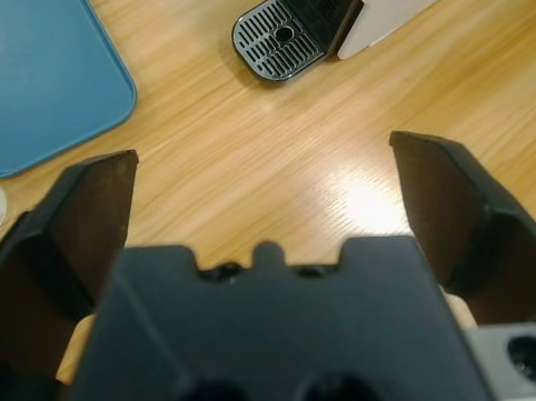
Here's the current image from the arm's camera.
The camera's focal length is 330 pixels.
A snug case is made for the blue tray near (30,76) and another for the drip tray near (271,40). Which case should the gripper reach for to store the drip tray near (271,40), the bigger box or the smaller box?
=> the smaller box
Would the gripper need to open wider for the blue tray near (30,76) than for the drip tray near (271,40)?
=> yes
